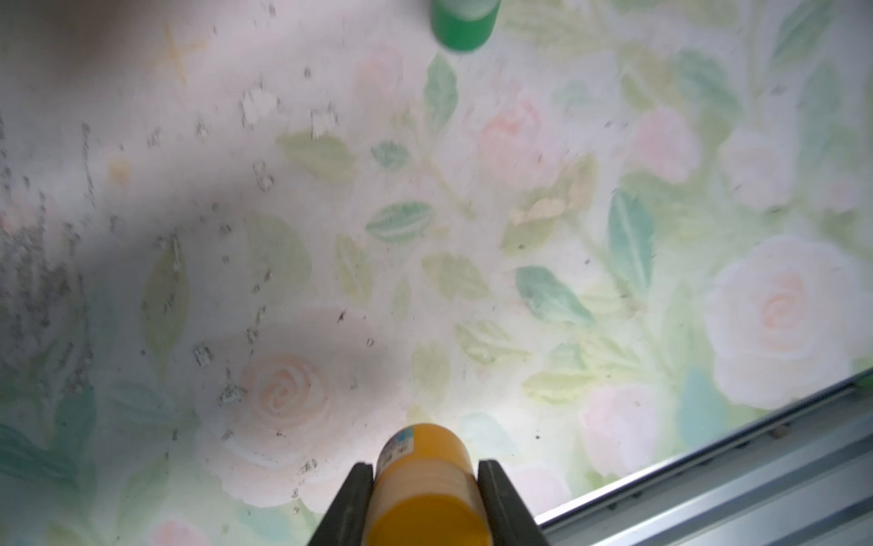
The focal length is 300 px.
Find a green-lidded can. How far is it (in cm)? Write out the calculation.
Location: (462, 19)
Edge pixels: (431, 25), (494, 25)
Apparent span = 494 - 431 = 63 px
Actual span ≈ 3.0 cm
Depth = focal length · actual span / apparent span = 300 · 3.0 / 63 = 14.3 cm
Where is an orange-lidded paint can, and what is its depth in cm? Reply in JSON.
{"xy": [425, 508], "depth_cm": 6.5}
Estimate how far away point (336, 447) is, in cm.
16.5
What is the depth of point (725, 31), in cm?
16.0
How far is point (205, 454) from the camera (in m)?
0.164
